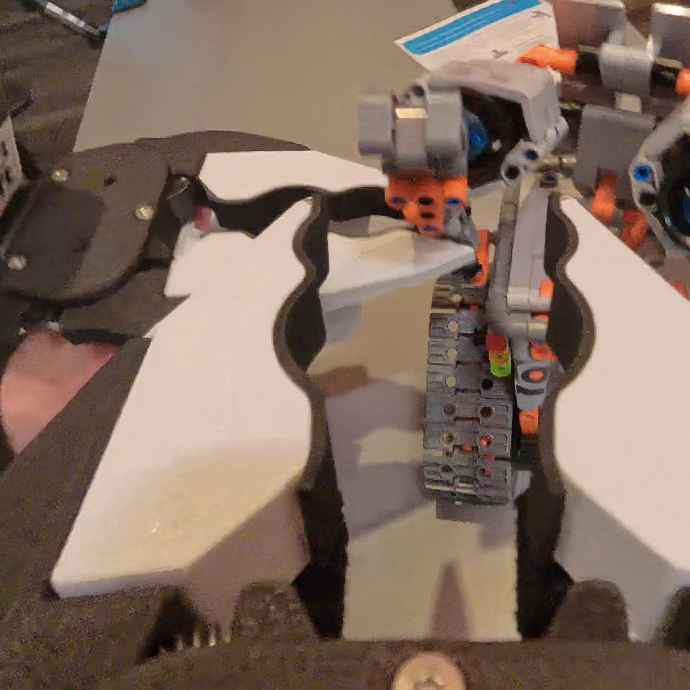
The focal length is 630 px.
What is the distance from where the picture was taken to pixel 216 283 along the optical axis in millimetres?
106

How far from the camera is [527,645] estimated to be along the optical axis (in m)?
0.055

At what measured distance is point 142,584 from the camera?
0.224 ft

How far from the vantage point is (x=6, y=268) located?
0.227 m

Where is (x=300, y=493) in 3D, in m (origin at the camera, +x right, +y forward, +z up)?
(-0.004, 0.074, -0.015)

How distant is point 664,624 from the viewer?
0.215 feet

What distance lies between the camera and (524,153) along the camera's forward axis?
7.18 inches

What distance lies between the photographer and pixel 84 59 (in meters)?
3.136

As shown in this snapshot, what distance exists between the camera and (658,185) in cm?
15.9

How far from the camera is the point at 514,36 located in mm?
771
